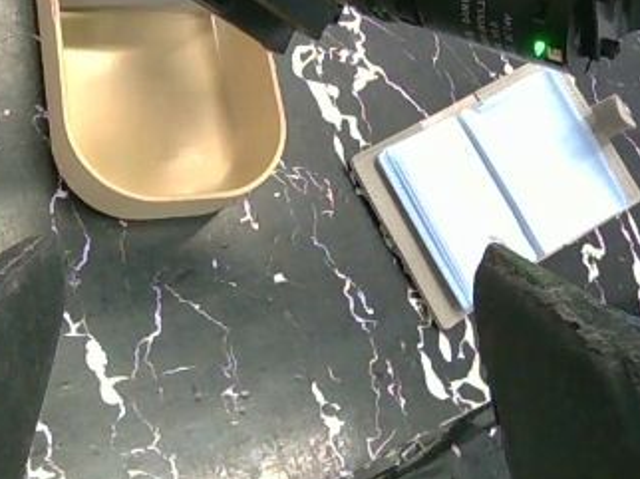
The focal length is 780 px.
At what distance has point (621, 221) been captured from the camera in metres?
0.510

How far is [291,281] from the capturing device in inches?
15.33

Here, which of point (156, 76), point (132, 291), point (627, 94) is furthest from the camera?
point (627, 94)

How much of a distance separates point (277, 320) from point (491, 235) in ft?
0.439

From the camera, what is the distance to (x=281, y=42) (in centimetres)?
30.1

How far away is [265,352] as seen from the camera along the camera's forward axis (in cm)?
37.4

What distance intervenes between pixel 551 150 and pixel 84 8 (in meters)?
0.269

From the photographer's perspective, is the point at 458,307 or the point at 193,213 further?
the point at 458,307

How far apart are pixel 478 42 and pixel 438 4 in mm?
16

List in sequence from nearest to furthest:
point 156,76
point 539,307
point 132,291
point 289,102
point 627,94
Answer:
point 539,307 < point 132,291 < point 156,76 < point 289,102 < point 627,94

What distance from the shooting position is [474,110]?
1.492ft

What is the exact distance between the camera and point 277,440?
0.368 m

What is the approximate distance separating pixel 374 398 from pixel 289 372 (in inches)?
1.88

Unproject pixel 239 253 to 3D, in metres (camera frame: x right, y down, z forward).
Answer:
(-0.039, 0.006, 0.379)

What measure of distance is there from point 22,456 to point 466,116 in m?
0.365

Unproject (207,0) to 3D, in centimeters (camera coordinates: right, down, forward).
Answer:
(-3.8, -8.1, 25.8)

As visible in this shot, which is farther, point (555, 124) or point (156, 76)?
point (555, 124)

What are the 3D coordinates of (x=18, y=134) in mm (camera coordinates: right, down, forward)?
(-136, -47, 342)

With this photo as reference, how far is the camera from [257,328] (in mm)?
375

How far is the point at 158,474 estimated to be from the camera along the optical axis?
0.339 meters

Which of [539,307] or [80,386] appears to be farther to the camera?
[80,386]

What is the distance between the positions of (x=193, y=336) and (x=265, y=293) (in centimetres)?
4.2

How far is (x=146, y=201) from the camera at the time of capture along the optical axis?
1.064ft
